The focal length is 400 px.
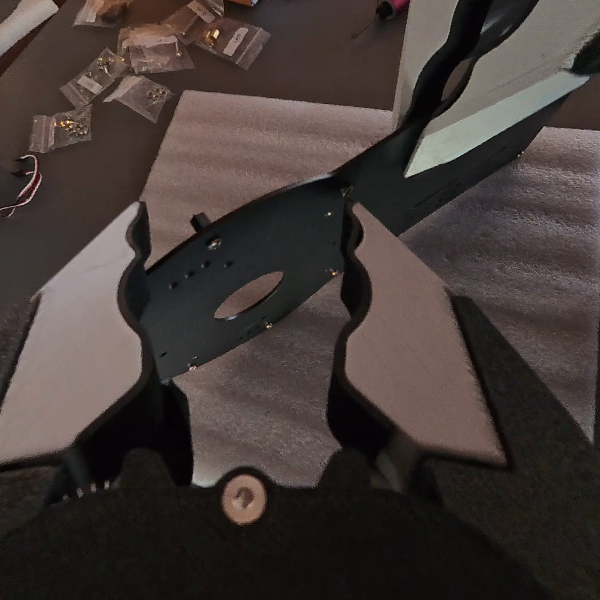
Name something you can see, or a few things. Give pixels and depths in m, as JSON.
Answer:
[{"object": "white foam sheet", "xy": [494, 255], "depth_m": 0.263}, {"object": "black metal plate", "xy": [196, 291], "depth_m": 0.148}]

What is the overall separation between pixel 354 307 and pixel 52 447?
0.247 feet

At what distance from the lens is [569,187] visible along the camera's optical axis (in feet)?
0.876

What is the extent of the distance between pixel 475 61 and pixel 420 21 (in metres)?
0.026

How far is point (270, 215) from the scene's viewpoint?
0.435ft

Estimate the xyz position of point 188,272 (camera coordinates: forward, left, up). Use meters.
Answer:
(0.133, 0.040, 0.011)

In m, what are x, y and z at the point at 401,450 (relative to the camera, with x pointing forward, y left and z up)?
(0.071, -0.015, -0.023)

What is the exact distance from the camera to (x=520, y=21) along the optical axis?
0.110 meters

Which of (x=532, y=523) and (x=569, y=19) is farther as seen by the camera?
(x=569, y=19)

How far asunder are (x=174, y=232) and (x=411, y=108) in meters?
0.204

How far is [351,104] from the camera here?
29.8 centimetres

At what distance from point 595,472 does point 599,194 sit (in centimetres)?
25.7

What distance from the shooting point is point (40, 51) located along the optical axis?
350 millimetres

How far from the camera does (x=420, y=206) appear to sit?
231 millimetres

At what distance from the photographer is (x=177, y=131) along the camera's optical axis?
0.309 m

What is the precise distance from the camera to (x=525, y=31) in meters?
0.110
